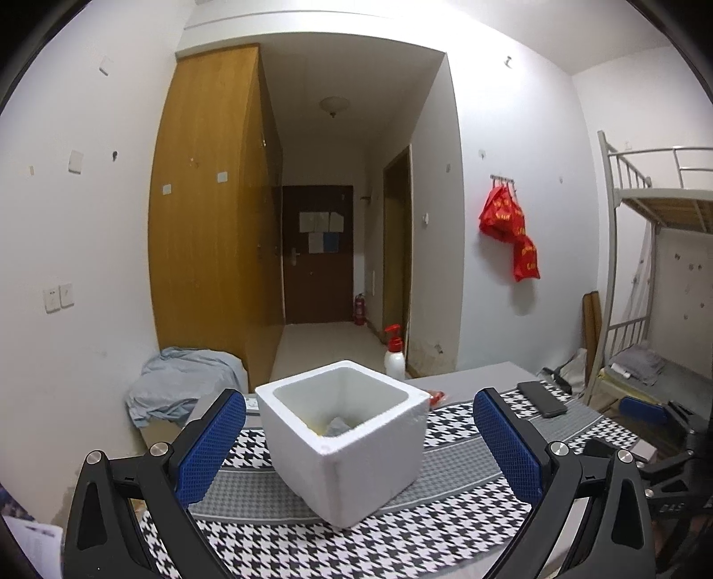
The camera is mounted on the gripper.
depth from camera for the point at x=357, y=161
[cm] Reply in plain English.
Roughly 375cm.
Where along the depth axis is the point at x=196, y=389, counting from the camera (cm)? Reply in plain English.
106cm, roughly.
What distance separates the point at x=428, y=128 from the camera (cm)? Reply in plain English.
Around 171cm.
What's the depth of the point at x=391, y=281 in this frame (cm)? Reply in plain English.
I'd estimate 307cm.
